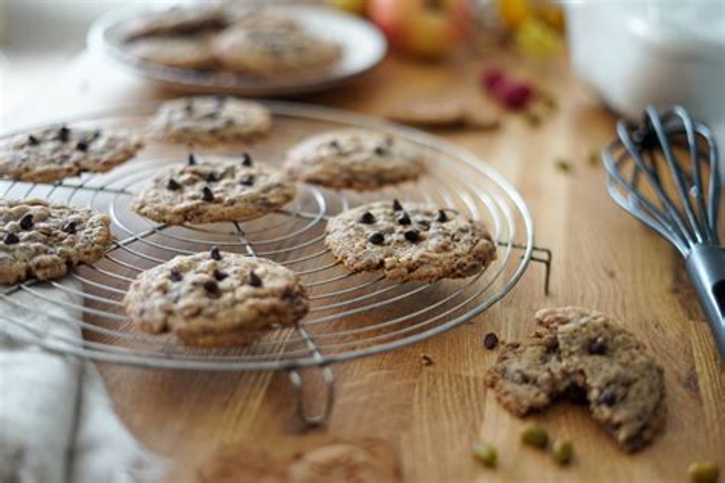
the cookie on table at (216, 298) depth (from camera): 0.541 m
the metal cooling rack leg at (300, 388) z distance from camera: 0.541 m
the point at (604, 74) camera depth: 0.780 m
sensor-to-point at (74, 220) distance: 0.593 m
